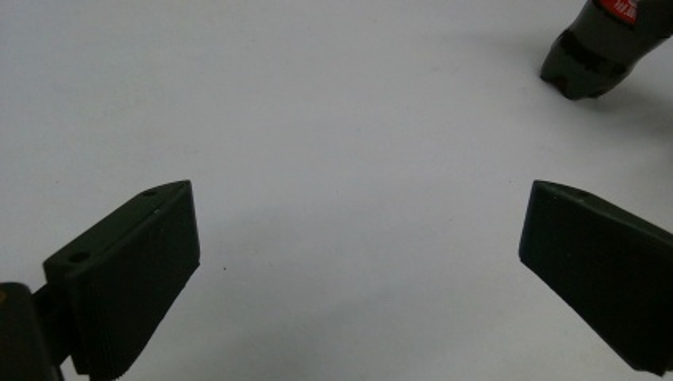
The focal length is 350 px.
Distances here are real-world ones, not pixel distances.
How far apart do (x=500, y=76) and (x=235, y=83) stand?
20.9cm

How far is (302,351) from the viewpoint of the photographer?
13.9 cm

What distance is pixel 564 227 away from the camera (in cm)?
8.4

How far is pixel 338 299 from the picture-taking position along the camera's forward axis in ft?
0.507

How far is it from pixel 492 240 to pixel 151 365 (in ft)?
0.565

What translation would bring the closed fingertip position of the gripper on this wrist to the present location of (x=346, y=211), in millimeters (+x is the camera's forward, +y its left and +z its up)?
(68, 4, -4)

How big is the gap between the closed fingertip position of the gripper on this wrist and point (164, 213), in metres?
0.060

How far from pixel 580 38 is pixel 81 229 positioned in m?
0.353

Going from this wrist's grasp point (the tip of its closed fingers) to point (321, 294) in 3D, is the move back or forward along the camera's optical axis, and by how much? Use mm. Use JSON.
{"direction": "forward", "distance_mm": 41}

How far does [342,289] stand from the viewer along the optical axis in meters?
0.157

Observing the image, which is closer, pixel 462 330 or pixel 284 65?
pixel 462 330

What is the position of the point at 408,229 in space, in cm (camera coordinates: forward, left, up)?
(18.4, -3.8, -2.1)

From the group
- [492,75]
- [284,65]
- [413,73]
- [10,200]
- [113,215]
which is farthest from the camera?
[492,75]

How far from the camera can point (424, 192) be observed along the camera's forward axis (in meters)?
0.199

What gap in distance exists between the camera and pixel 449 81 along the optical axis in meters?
0.262

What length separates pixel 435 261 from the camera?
0.578ft

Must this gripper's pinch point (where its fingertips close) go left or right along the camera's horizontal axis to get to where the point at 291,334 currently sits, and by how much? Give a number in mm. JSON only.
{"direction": "left", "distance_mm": 28}

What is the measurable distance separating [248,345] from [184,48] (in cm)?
18.6

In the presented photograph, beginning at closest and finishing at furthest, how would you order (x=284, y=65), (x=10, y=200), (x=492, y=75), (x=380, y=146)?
(x=10, y=200), (x=380, y=146), (x=284, y=65), (x=492, y=75)

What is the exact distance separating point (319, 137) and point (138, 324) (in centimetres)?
15.1

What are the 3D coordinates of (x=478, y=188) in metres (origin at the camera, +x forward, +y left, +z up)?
(0.210, -0.087, 0.002)

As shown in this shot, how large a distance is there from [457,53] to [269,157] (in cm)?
19.3

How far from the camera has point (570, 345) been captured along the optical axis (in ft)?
0.546

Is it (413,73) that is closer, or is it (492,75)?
(413,73)

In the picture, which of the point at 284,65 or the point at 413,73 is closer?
the point at 284,65

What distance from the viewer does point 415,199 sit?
19.6cm

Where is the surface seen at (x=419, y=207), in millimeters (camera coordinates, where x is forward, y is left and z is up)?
(193, -46, -9)
